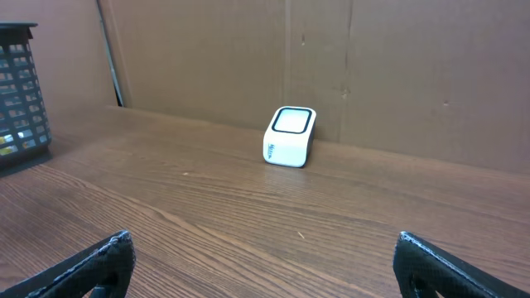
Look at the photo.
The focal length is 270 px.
1. The white barcode scanner less wide than 12 centimetres?
1. No 2. Yes
2
2. Along the viewing direction, how far away is the white barcode scanner?
1. 26.0 centimetres 2. 52.2 centimetres
2
